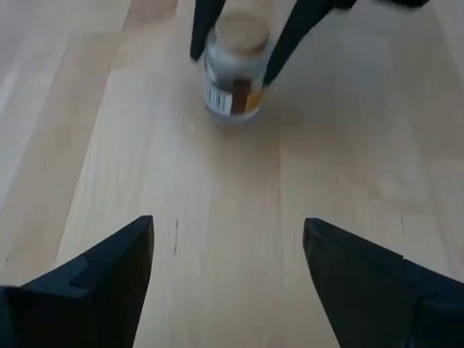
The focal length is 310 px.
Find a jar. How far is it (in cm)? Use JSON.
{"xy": [238, 49], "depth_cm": 16.4}
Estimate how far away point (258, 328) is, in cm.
17.2
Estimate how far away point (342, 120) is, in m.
0.230
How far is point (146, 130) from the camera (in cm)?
23.7
